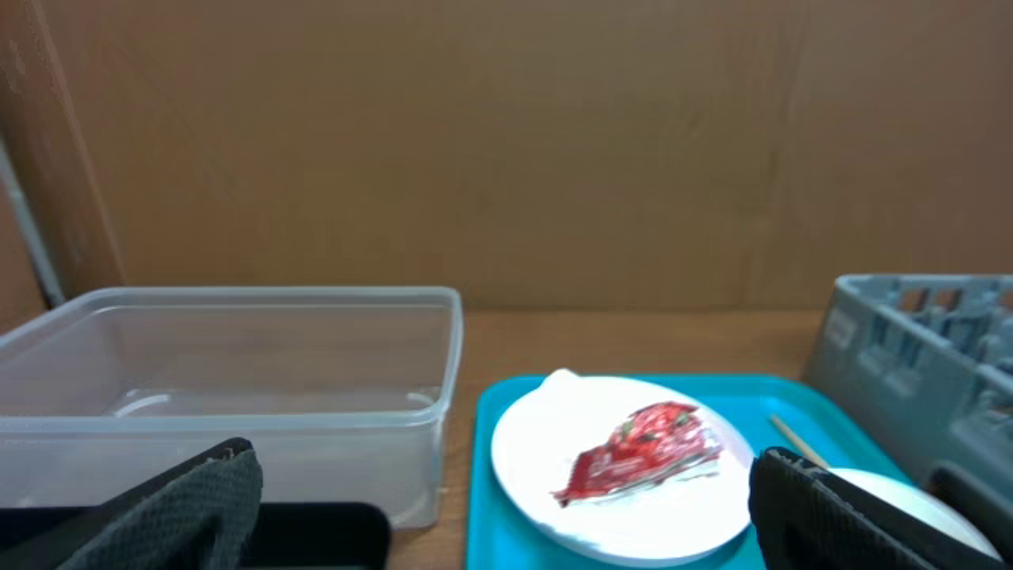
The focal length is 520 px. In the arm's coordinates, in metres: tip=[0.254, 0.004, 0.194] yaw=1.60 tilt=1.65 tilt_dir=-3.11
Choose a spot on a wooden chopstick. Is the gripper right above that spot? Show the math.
Wooden chopstick: pixel (789, 434)
Where the gripper would land: below the image
Gap right in the image ≈ 0.233 m
Gap up in the image ≈ 0.265 m
Image right, in the arm's axes = (cos(yaw), sin(yaw)) = (cos(1.60), sin(1.60)) = (-0.029, 1.000)
Image up, in the arm's axes = (-sin(yaw), cos(yaw)) = (-1.000, -0.029)
Move = gap right × image right + gap up × image up = 0.233 × (-0.029, 1.000) + 0.265 × (-1.000, -0.029) = (-0.272, 0.225) m
Goal = tip + move = (0.254, 0.004) + (-0.272, 0.225) = (-0.018, 0.229) m
Distance to move = √((-0.272)² + 0.225²) = 0.353 m
Lined up (within 0.02 m)? 0.353 ≥ 0.02, so no
